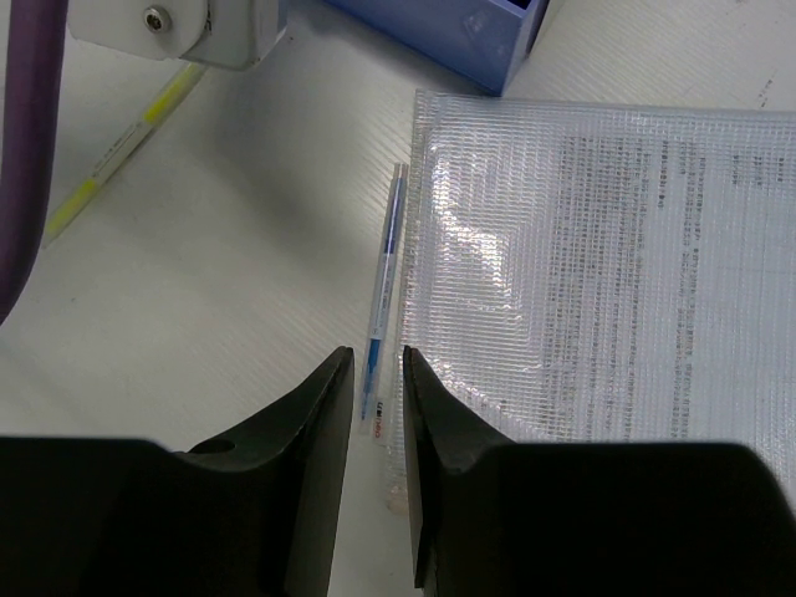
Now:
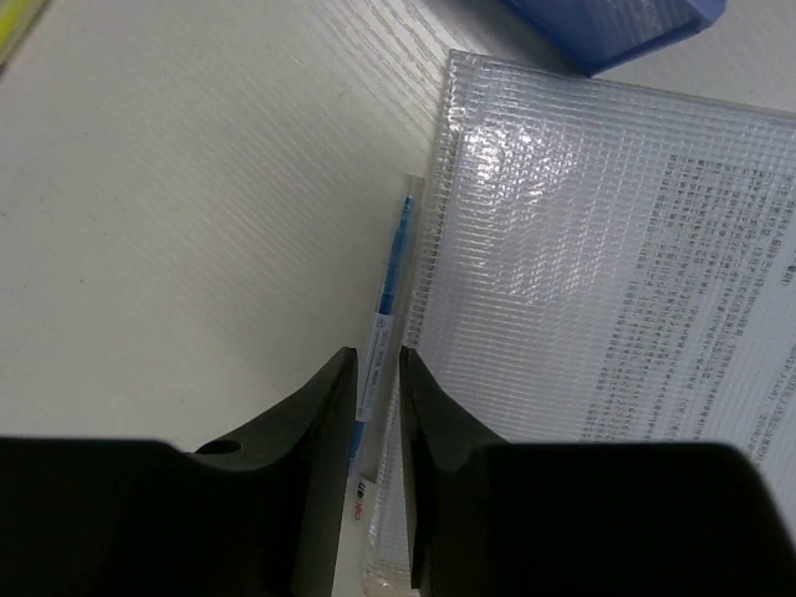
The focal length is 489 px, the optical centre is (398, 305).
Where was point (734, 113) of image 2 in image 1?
[594, 109]
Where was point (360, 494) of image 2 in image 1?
[379, 413]
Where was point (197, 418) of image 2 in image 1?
[251, 360]
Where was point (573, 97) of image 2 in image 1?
[494, 110]
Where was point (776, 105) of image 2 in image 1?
[619, 102]
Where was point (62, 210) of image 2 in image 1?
[173, 212]
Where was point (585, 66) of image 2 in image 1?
[496, 90]
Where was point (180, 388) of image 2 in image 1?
[240, 335]
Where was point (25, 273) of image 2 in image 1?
[141, 257]
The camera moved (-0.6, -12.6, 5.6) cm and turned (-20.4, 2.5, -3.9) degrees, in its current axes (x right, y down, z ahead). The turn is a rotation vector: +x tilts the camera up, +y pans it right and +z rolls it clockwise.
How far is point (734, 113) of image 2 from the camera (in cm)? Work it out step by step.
Same point in image 1: (594, 109)
Lens distortion: small
Without the rotation = (594, 109) rotated by (20.4, -2.5, 3.9) degrees = (636, -113)
Shift in y = -113 − 113 = -226 px
Pixels from centre = -113 − 305 = -418 px
Depth = (focal length × move down − pixels from centre × move ahead) ÷ shift = (489 × (-12.6) − (-418) × 5.6) ÷ (-226) = (-6161.4 − (-2340.8)) ÷ (-226) = -3820.6 ÷ (-226) = 16.9 cm
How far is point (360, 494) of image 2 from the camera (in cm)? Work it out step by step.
Same point in image 1: (379, 413)
Lens distortion: small
Without the rotation = (379, 413) rotated by (20.4, -2.5, 3.9) degrees = (356, 235)
Shift in y = 235 − 494 = -259 px
Pixels from centre = 235 − 305 = -70 px
Depth = (focal length × move down − pixels from centre × move ahead) ÷ shift = (489 × (-12.6) − (-70) × 5.6) ÷ (-259) = (-6161.4 − (-392)) ÷ (-259) = -5769.4 ÷ (-259) = 22.3 cm
